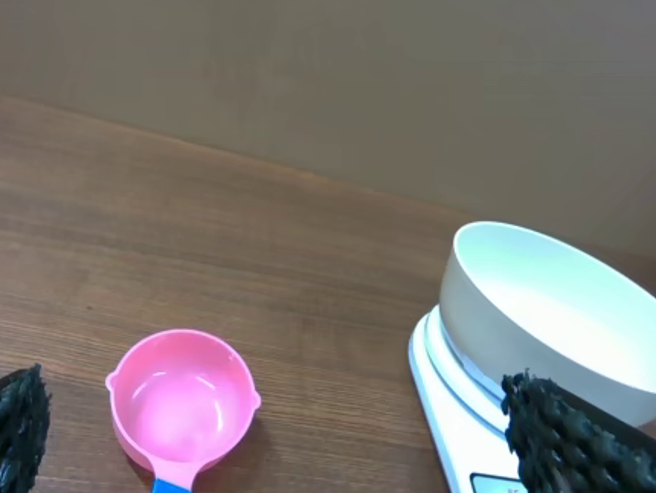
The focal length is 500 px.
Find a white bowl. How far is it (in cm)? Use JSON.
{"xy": [548, 315], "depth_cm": 39.3}
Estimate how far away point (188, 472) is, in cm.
22.3
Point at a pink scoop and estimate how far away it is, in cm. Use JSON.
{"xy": [185, 399], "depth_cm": 27.8}
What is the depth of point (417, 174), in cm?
64.2
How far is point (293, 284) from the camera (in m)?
0.421
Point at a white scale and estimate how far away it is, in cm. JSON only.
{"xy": [463, 411], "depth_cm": 31.5}
